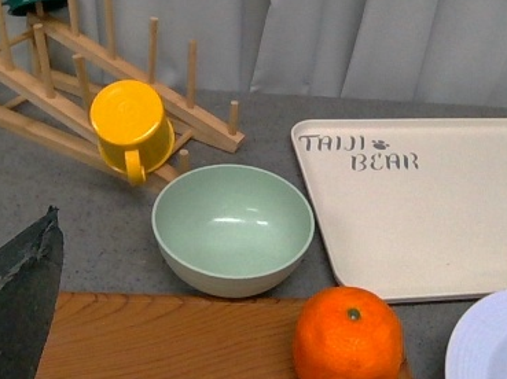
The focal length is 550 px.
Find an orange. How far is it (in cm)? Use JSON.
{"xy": [348, 345], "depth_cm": 34.1}
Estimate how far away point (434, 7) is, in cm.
67.8
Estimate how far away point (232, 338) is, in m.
0.414
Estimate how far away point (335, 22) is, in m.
0.712
